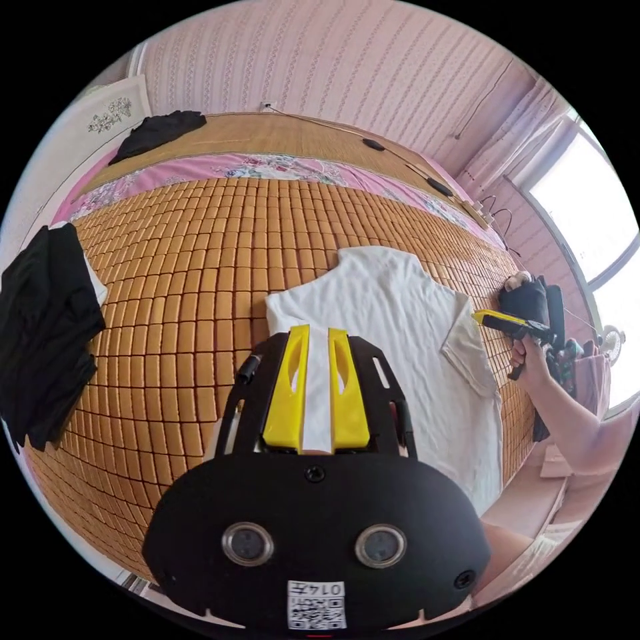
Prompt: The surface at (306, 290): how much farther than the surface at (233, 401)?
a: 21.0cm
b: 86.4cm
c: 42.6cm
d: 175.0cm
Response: a

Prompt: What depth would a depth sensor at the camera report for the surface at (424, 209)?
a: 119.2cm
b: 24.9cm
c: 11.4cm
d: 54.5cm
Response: d

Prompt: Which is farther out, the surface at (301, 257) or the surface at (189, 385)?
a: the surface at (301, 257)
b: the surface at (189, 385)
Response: a

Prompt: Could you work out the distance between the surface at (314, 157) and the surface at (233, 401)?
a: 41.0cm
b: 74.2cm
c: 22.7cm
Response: b

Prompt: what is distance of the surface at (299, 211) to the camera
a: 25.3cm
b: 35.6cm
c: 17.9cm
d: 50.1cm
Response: b

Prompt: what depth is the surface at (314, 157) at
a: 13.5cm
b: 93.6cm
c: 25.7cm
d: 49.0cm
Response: d

